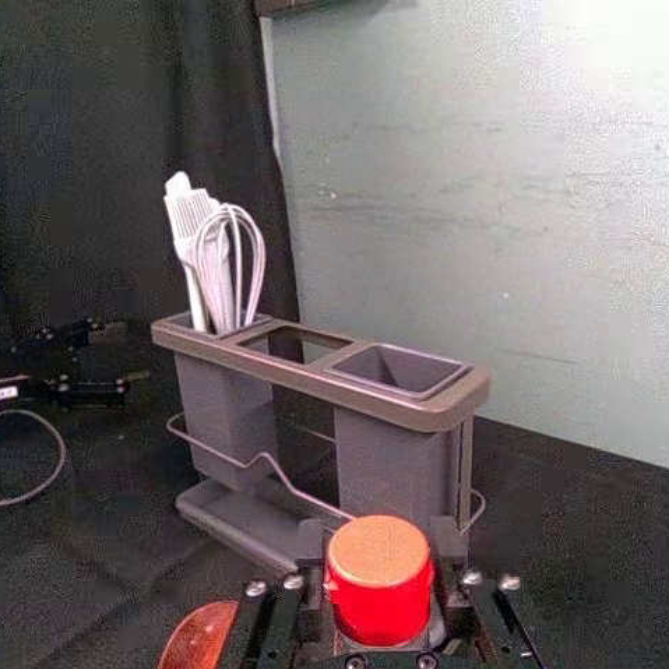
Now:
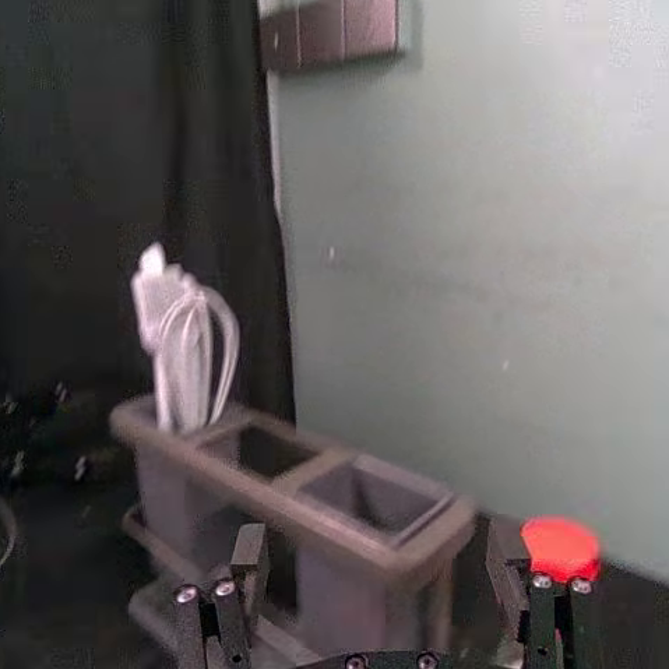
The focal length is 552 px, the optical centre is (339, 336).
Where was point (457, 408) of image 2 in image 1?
[460, 339]
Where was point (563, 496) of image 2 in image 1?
[563, 416]
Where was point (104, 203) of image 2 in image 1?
[108, 154]
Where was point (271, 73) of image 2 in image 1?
[264, 19]
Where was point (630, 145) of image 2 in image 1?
[622, 70]
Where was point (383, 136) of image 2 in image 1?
[379, 75]
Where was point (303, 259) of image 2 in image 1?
[305, 204]
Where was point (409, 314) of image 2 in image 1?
[411, 252]
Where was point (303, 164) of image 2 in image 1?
[301, 108]
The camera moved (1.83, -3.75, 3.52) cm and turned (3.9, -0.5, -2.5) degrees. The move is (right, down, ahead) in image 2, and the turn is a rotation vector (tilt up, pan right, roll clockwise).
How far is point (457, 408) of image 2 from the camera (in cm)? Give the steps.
Match in image 1: (460, 339)
Lens distortion: small
Corrected for the turn = (460, 339) rotated by (-3.9, 0.5, 2.5) degrees = (464, 382)
Disparity in y = 382 - 408 = -26 px
Pixels from centre = 382 - 336 = 46 px
Depth = (focal length * move down - pixels from centre * move ahead) / disparity = (552 * (-3.75) - 46 * 3.52) / (-26) = (-2070 - 161.92) / (-26) = -2231.92 / (-26) = 85.8 cm
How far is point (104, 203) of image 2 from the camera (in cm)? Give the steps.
Match in image 1: (108, 154)
Lens distortion: small
Corrected for the turn = (108, 154) rotated by (-3.9, 0.5, 2.5) degrees = (125, 186)
Disparity in x = 125 - 104 = 21 px
Pixels from centre = 125 - 339 = -214 px
Depth = (focal length * move right - pixels from centre * move ahead) / disparity = (552 * 1.83 - (-214) * 3.52) / 21 = (1010.16 - (-753.28)) / 21 = 1763.44 / 21 = 84.0 cm
